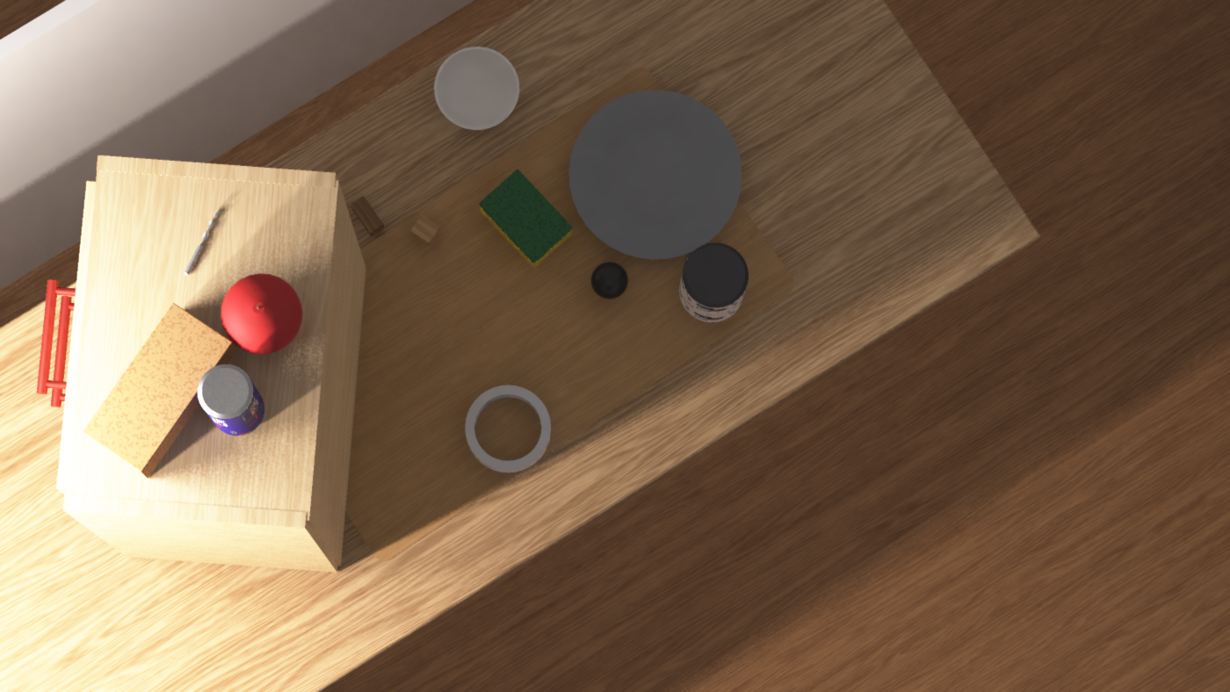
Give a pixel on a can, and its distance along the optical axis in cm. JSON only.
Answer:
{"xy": [713, 282], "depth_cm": 379.4}

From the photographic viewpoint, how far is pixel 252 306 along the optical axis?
331.7 centimetres

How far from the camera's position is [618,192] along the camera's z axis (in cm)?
391.7

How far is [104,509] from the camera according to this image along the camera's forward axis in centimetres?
335.7

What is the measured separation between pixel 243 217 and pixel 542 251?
548mm

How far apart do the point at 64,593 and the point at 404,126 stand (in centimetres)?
66.1

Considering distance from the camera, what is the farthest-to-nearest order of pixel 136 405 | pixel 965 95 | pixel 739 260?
pixel 965 95
pixel 739 260
pixel 136 405

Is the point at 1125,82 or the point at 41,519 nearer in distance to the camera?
the point at 41,519

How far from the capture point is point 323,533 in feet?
11.683

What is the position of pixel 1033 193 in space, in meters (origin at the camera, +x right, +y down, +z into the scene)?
(0.582, -0.212, 4.726)

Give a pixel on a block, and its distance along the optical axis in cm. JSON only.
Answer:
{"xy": [367, 216], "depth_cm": 389.3}

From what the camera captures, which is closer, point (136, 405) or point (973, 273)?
point (136, 405)

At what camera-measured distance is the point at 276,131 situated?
15.492 ft

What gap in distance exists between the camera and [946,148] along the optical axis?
12.920 ft

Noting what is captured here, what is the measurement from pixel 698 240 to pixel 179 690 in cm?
78.0

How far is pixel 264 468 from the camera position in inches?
132.55

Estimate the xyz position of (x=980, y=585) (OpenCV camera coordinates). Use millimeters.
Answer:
(500, 327, 4640)

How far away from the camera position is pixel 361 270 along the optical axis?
3831 millimetres

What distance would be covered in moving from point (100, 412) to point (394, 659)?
1357mm
